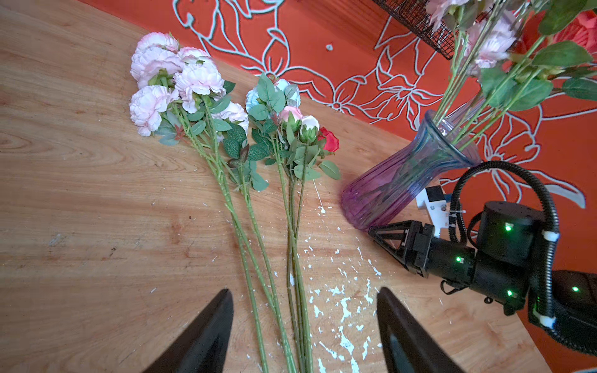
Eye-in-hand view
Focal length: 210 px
- Would a rightward swipe starting at the pale pink bloom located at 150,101, as seen by the camera, head toward the red rose located at 332,144?
= yes
- In a selfie-style mirrored version of this photo, is the pale pink bloom on the right side?
= yes
- Plotting raw top-origin pixel (x, y) centers on a standard y-up chart, which point sits nearer the chart's top, the purple vase or the pale pink bloom?
= the purple vase
- Raising the minimum range of a depth filter until one of the red rose located at 332,144 or the pale pink bloom is dropped, which goes first?
= the pale pink bloom
- Going from the bottom of the image toward the top, which do you get to later: the pale pink bloom or the purple vase?
= the pale pink bloom
- Does the red rose located at 332,144 fail to be nearer the camera than the pale pink bloom?
= yes
